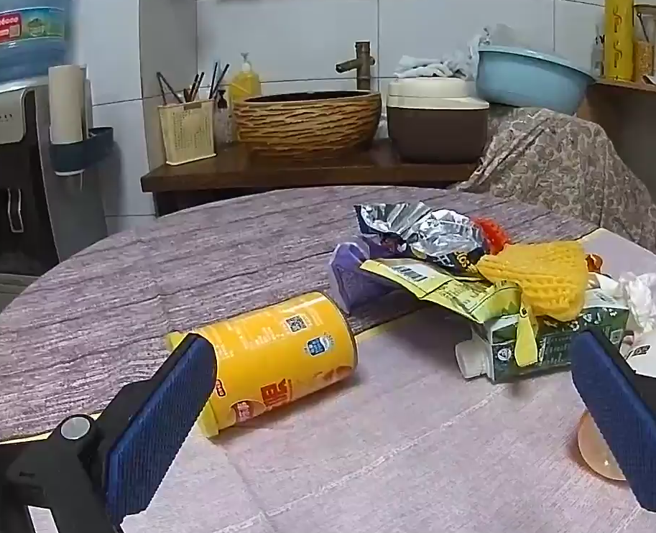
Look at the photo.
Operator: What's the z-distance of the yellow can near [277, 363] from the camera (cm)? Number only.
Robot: 26.9
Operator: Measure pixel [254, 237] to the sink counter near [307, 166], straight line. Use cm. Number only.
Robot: 44.6
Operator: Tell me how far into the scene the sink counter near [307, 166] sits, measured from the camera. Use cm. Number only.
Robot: 98.5
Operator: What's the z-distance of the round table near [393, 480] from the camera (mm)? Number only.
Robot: 239
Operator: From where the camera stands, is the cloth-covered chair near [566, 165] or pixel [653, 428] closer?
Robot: pixel [653, 428]
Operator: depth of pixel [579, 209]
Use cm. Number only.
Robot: 93.9
